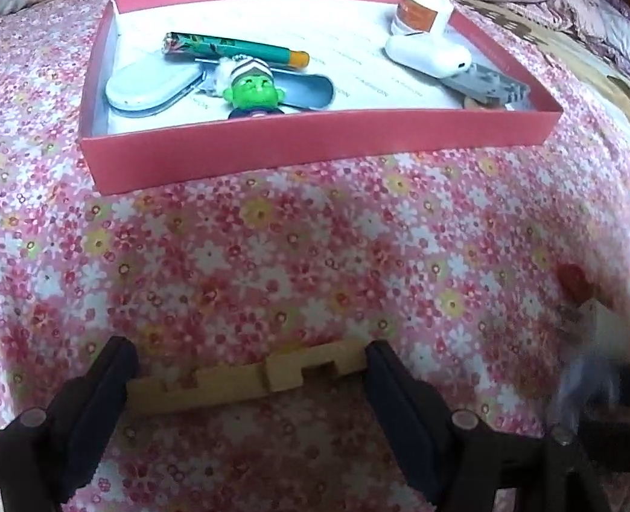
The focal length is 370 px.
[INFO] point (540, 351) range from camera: 14 centimetres
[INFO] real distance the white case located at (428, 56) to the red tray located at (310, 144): 12 centimetres
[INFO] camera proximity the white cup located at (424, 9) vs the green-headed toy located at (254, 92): The green-headed toy
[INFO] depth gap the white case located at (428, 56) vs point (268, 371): 10 centimetres
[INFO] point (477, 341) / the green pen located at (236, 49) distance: 18 centimetres
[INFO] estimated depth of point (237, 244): 14 centimetres
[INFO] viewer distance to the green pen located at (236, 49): 17 centimetres
